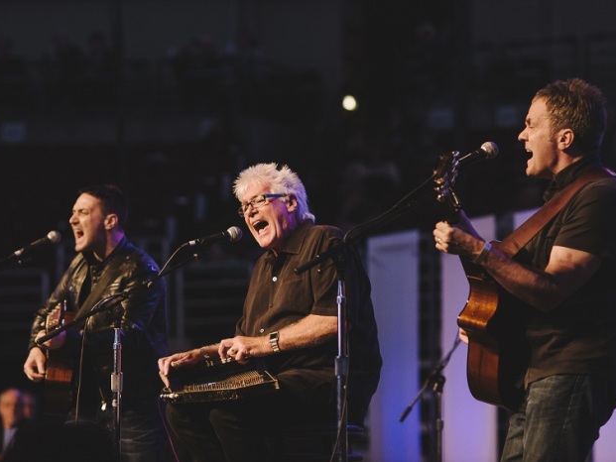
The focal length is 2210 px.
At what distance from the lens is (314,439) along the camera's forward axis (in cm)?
946

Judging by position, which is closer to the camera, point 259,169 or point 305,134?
point 259,169

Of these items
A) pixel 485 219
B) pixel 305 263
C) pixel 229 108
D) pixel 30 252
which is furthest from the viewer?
pixel 229 108

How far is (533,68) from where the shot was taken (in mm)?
27908

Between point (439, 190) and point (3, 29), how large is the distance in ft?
94.1

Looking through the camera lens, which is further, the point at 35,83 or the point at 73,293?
the point at 35,83

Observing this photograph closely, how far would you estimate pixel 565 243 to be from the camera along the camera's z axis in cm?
709

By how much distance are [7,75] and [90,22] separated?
3.70 meters

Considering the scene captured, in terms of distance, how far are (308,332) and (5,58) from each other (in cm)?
2304

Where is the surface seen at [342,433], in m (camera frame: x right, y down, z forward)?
(0.13, 0.76, 8.27)

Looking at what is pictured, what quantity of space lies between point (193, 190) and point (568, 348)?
19198 millimetres

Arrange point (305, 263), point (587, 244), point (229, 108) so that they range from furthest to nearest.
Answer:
point (229, 108)
point (305, 263)
point (587, 244)

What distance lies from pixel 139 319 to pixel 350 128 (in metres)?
21.1

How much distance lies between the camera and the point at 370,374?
9343mm

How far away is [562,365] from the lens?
23.1 ft

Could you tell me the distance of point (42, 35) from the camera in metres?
35.2

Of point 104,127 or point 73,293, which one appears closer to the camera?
point 73,293

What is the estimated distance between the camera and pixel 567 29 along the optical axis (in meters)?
31.2

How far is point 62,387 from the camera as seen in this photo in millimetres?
10928

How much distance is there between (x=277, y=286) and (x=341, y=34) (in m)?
24.8

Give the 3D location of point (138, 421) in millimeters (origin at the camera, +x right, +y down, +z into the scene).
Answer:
(-839, 944, 10950)

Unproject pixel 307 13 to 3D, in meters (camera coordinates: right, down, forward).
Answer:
(-0.02, -3.40, 34.56)

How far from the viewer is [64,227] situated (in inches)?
876
